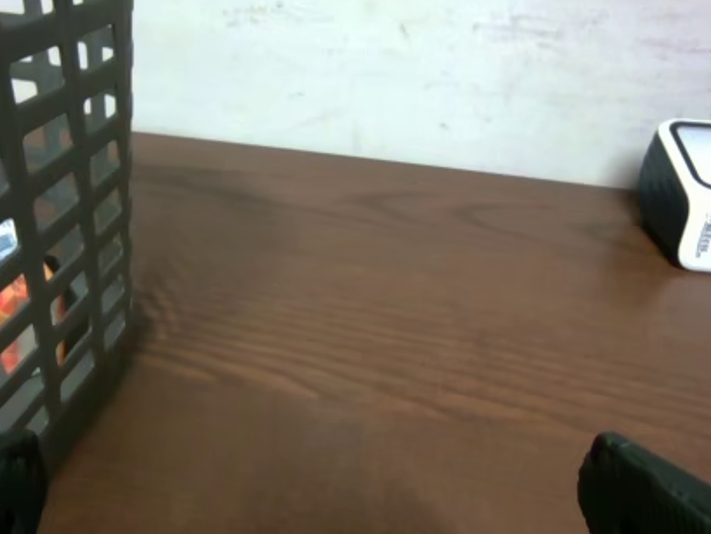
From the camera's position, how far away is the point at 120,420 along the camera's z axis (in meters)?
0.295

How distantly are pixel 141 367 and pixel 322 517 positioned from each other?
14.2cm

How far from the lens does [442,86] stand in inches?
22.62

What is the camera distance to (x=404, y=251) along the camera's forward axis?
469mm

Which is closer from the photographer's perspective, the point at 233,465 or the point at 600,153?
the point at 233,465

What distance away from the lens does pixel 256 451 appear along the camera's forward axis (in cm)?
28.8

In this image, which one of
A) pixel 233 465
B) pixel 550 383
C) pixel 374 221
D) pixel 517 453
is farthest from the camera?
pixel 374 221

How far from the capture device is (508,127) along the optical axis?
23.24 inches

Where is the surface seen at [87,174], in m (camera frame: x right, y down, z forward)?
(-0.107, -0.037, 0.216)

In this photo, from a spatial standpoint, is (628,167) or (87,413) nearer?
(87,413)

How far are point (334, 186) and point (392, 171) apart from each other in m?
0.076

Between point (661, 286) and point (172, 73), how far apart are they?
51.0 centimetres

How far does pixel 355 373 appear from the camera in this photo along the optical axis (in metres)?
0.344

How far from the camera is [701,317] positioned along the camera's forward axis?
429mm

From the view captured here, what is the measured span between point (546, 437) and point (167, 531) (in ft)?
0.668

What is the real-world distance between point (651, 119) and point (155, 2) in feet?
1.667

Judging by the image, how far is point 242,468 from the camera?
0.279 meters

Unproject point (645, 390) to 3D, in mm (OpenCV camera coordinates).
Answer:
(176, 75, 359)

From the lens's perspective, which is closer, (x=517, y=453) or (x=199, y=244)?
(x=517, y=453)

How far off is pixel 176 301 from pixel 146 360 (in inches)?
2.39

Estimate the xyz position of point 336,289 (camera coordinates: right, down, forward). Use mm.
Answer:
(-15, 16, 415)

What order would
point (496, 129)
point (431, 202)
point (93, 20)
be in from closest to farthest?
point (93, 20), point (431, 202), point (496, 129)

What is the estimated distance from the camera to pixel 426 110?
58.9 centimetres
